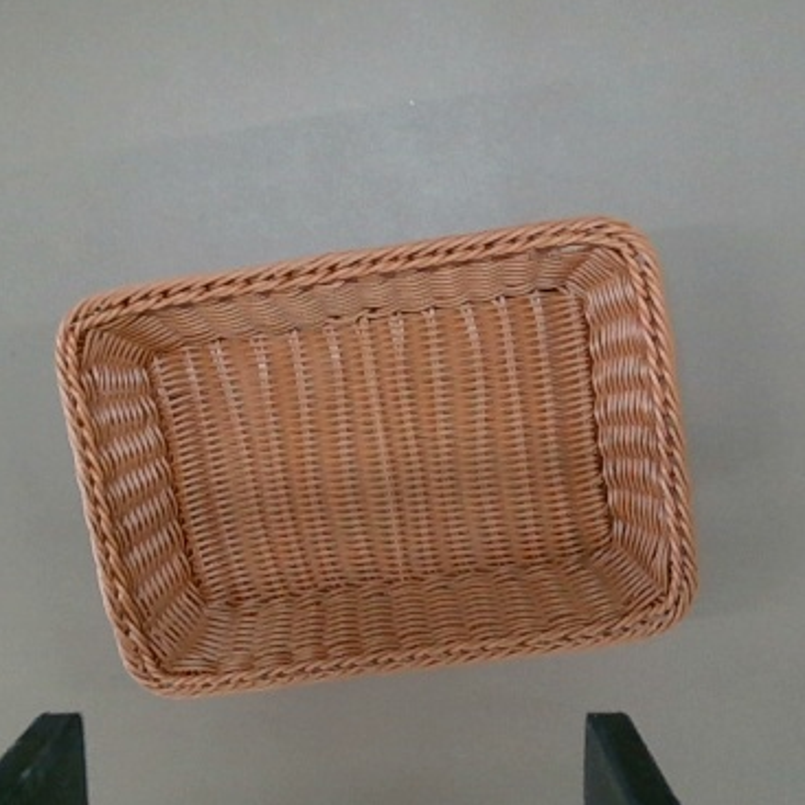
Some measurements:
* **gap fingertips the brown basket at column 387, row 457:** 14.9 inches
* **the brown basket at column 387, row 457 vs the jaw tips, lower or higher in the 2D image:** higher
